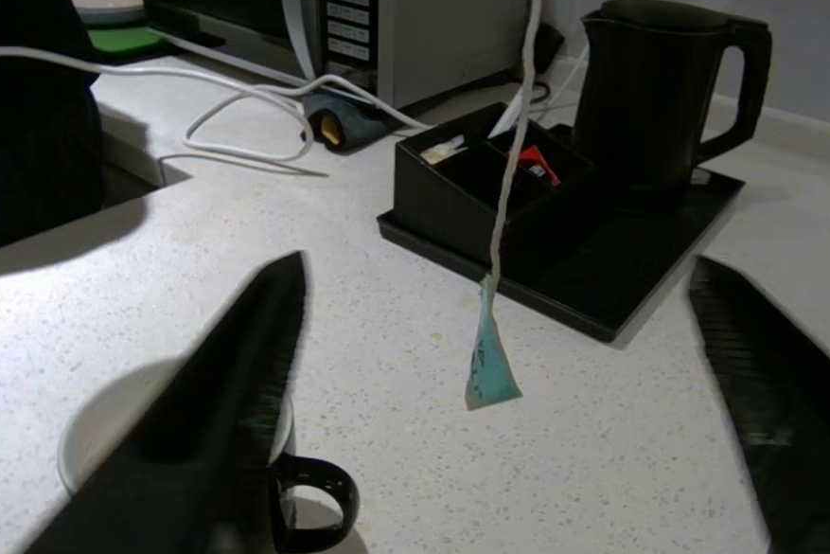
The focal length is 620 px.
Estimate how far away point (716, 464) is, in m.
0.38
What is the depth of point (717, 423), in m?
0.41
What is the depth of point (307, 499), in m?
0.34
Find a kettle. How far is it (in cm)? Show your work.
Location: (646, 88)
Opposite edges: (658, 191), (680, 3)
Apparent span = √((680 - 658)² + (191 - 3)²) = 189 px
Actual span ≈ 17.3 cm
Distance from the camera = focal length × actual span / apparent span = 620 × 17.3 / 189 = 56.8 cm
